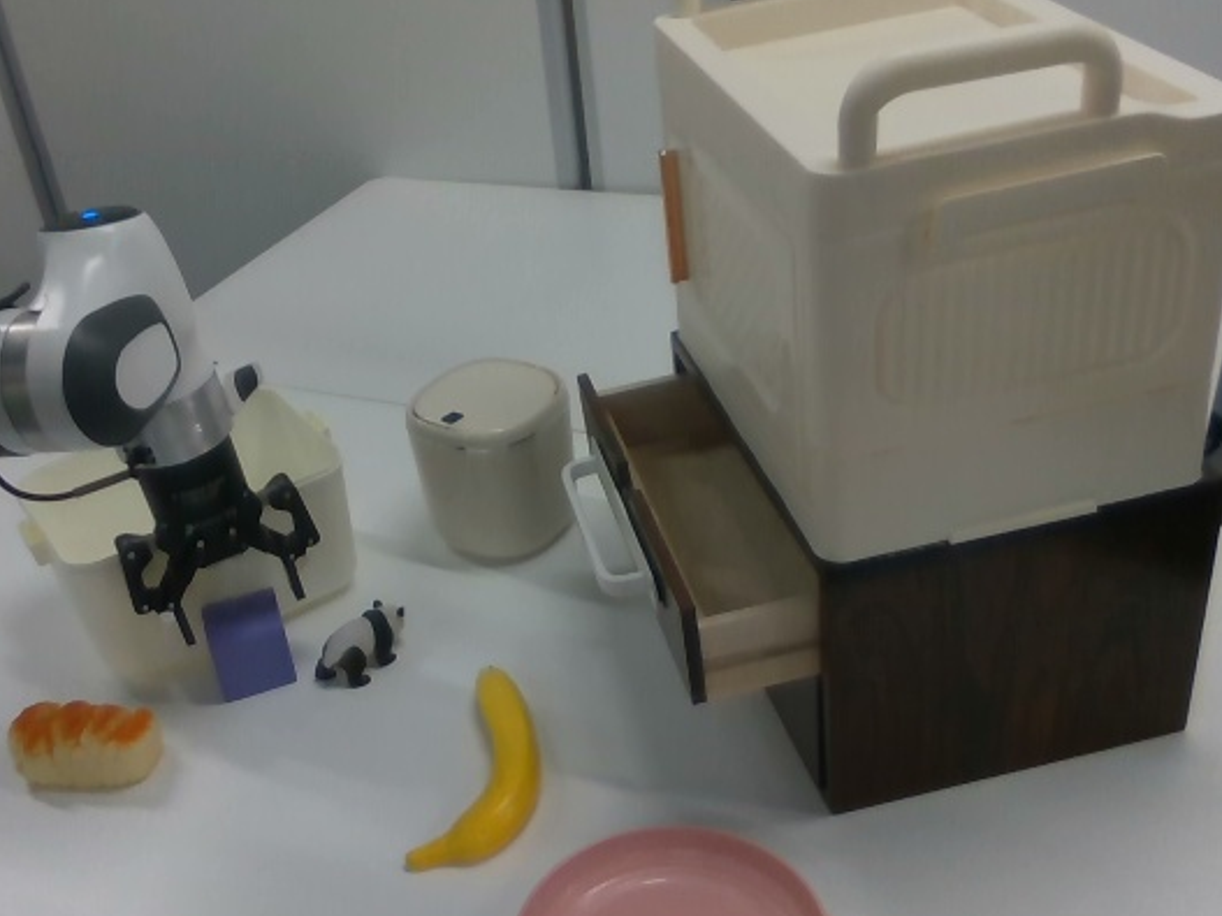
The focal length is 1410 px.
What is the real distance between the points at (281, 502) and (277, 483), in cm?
1.6
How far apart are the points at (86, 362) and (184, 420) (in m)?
0.128
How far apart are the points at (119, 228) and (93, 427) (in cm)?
14.0
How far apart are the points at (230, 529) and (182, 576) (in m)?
0.052
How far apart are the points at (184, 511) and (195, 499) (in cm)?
1.3
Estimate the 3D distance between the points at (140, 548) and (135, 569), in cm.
1.6
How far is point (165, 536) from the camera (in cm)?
106.8
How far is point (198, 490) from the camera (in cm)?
103.4
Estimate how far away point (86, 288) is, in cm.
90.7
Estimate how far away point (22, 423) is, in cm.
89.3
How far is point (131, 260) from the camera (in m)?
0.937
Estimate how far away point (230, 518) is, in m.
1.084
